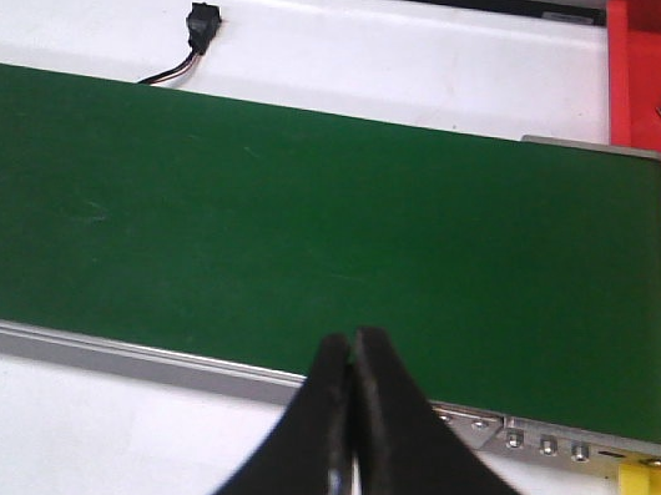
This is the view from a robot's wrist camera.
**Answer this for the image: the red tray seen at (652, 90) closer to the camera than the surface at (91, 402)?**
no

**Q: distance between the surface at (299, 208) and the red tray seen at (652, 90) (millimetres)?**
Roughly 284 millimetres.

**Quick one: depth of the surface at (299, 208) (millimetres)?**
About 317 millimetres.

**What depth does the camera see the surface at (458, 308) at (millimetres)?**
The depth is 291 millimetres.

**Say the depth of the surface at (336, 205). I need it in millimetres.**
The depth is 317 millimetres.

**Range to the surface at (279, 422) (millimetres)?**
84 millimetres or so.

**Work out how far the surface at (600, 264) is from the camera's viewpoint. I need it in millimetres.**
Approximately 299 millimetres.

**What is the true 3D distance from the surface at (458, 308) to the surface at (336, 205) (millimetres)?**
Just about 81 millimetres.

